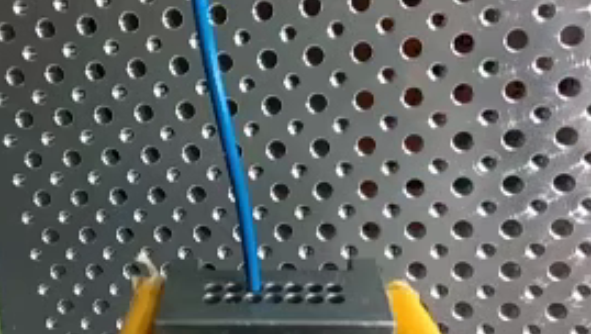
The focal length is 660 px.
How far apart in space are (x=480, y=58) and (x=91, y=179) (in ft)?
0.61

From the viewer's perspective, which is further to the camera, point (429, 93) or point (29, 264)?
point (29, 264)

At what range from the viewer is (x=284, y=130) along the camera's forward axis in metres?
0.29

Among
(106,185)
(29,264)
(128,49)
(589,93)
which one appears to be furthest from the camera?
(29,264)

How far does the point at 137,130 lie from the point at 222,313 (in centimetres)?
20.9

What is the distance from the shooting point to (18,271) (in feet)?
1.11

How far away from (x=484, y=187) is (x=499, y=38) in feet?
0.21

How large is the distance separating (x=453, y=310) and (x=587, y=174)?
0.275 feet

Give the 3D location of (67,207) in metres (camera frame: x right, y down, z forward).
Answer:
(-0.114, 0.020, 0.324)

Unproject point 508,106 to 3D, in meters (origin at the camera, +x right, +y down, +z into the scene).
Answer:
(0.087, -0.024, 0.278)

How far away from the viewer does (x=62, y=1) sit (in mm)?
296

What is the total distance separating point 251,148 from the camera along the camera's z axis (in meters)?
0.30

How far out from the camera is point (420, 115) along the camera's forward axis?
0.28 metres

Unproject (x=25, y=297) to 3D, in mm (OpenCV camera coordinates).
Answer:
(-144, 69, 343)

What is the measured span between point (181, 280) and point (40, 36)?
0.22 meters

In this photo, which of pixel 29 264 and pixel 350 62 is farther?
pixel 29 264

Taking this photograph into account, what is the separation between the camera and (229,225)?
31.3cm

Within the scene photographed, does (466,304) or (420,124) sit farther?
(466,304)

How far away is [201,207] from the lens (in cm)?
31.3

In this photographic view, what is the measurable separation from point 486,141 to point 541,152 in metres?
0.02

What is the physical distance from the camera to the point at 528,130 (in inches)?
11.04

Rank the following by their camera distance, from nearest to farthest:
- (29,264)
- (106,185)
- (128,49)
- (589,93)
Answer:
(589,93)
(128,49)
(106,185)
(29,264)

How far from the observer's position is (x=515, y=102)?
27.8 cm
